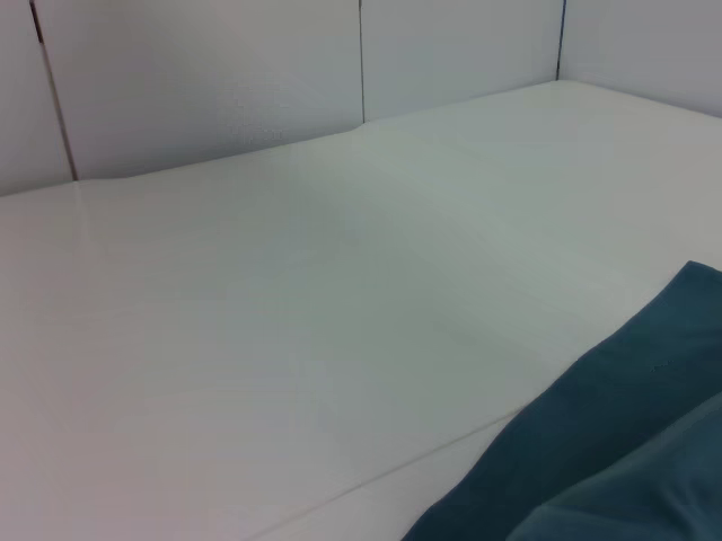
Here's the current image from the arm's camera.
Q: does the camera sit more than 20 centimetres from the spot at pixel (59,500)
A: Yes.
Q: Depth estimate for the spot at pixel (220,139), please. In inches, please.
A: Somewhere near 34.6 inches.
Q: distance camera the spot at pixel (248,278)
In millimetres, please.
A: 589 millimetres from the camera.
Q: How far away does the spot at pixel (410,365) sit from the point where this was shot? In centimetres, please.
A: Looks like 47.2 centimetres.
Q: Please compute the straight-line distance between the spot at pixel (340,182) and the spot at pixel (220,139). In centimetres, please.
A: Roughly 19.4 centimetres.
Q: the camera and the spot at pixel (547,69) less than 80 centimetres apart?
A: No.
